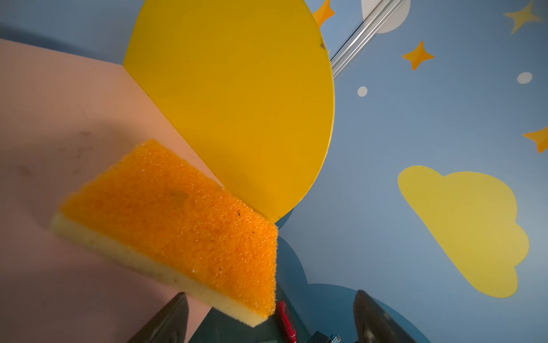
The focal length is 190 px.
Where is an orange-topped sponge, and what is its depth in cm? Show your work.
Pixel: (153, 213)
Endpoints: (93, 180), (275, 268)
Size in pixels = sqrt((275 - 93)^2 + (268 - 180)^2) = 202 px
Actual size: about 11.6 cm
Depth = focal length * actual size / size in pixels = 190 * 11.6 / 202 = 10.9 cm
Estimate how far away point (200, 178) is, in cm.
14.0
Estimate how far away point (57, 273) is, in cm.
8.1
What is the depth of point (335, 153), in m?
0.616
